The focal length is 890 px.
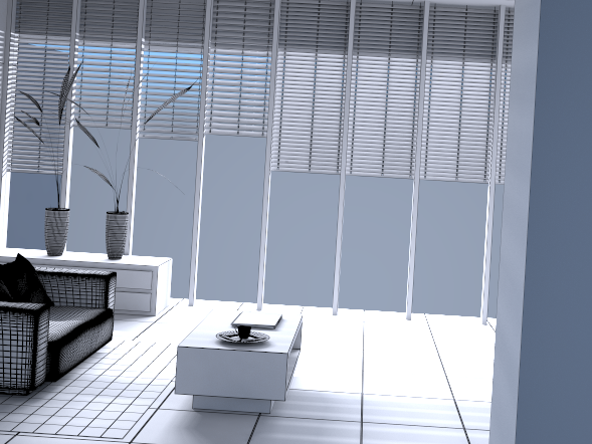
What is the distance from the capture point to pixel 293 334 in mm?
5792

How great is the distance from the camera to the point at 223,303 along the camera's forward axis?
8.88 meters

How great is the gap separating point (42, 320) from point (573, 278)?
392 centimetres

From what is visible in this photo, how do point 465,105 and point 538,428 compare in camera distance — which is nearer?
point 538,428

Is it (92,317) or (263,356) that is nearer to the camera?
(263,356)

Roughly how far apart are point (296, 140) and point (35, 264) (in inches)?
104

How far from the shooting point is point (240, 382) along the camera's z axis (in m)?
5.30

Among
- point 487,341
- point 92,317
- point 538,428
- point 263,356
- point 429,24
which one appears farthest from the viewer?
point 429,24

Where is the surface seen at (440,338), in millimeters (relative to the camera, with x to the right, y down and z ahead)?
(1263, 1005, 7764)

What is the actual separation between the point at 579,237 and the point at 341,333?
562 centimetres

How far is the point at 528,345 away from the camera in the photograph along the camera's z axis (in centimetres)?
227

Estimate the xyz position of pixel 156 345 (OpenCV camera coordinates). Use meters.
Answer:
(-1.07, 0.94, 7.00)

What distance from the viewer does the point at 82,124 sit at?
874 centimetres

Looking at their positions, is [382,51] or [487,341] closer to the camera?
[487,341]

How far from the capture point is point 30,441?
15.6 ft

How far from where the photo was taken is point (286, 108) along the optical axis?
28.1 feet

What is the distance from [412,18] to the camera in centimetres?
842

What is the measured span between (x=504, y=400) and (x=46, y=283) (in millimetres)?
5249

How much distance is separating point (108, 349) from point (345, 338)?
197 cm

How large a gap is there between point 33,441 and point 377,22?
17.1 ft

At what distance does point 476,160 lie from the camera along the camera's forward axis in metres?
8.46

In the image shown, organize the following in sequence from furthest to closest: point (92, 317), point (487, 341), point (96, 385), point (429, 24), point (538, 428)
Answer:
point (429, 24)
point (487, 341)
point (92, 317)
point (96, 385)
point (538, 428)

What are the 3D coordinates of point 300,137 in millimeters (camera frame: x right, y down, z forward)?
(41, -827, 8577)
